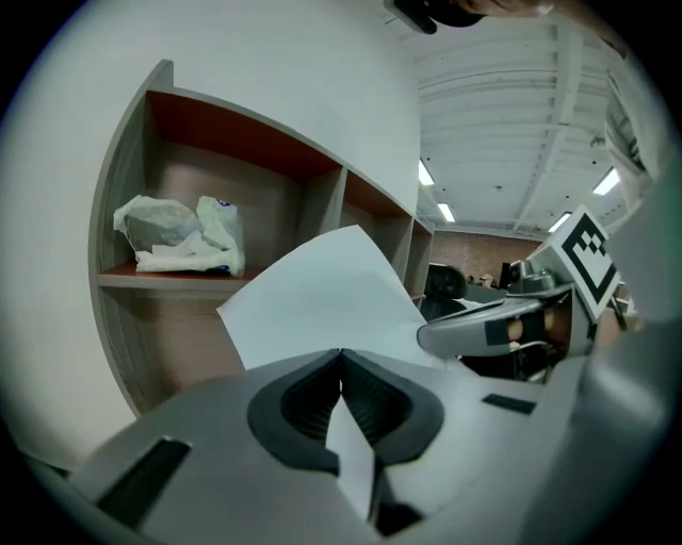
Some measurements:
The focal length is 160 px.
Measured from the camera, the surface at x=475, y=325 is 89 mm away.
From the surface at x=352, y=403 to the surface at x=399, y=259 it is 459 mm.
Between the surface at x=354, y=373 and the surface at x=278, y=139, the object deeper in the scene is the surface at x=278, y=139.
The distance between the lens and the surface at x=431, y=193 is 2843 mm.
The surface at x=399, y=259 lies at roughly 479 mm from the camera.
